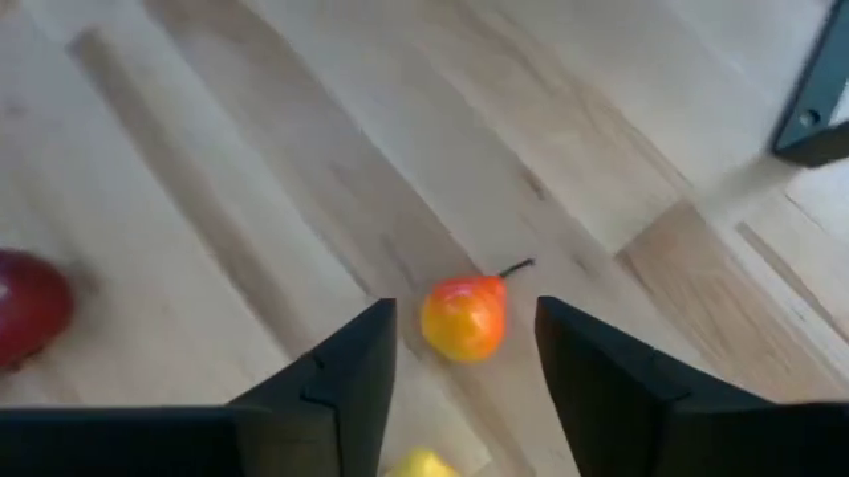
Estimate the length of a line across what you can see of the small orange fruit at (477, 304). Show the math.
Physical size ≈ 2.7 cm
Edges: (436, 288), (505, 315)
Apparent size = sqrt((505 - 436)^2 + (315 - 288)^2) = 74 px
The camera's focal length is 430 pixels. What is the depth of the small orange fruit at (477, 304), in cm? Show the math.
Depth = focal length * physical size / apparent size = 430 * 2.7 / 74 = 15.7 cm
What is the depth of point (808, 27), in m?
0.17
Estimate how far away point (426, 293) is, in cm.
18.0
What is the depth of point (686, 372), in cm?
6.6
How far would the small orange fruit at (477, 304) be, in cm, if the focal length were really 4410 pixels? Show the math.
Depth = focal length * physical size / apparent size = 4410 * 2.7 / 74 = 160.9 cm
